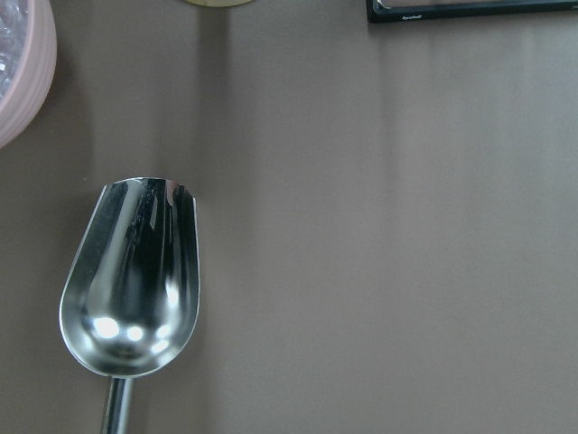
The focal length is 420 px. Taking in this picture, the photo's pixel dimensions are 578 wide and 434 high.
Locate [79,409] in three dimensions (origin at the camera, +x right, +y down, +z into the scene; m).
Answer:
(-0.169, 0.156, 0.335)

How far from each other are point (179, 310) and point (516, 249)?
11.02 inches

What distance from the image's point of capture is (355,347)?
347 millimetres

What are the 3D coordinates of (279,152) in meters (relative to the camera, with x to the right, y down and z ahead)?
(-0.009, -0.052, 0.343)

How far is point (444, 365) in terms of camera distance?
1.151ft

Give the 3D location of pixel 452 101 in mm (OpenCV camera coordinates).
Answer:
(136, -95, 350)

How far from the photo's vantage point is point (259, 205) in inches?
13.48

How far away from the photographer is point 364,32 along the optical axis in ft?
1.135

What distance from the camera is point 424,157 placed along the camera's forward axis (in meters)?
0.349

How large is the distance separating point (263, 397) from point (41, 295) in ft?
0.647

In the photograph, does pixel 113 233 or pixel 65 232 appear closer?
pixel 113 233

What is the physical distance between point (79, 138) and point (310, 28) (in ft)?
0.682

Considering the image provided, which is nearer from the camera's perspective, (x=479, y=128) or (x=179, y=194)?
(x=179, y=194)

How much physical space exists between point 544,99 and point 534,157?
0.051m

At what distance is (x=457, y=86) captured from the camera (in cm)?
35.0

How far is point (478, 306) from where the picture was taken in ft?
1.155

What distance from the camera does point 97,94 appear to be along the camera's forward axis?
1.100 ft

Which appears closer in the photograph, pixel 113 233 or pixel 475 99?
pixel 113 233

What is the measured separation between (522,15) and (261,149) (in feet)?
0.817

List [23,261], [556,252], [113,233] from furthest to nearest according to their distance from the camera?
[556,252] > [23,261] > [113,233]

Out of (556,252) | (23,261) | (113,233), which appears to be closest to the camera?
(113,233)

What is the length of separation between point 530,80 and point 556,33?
0.047m

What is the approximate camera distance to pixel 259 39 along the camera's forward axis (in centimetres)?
34.2
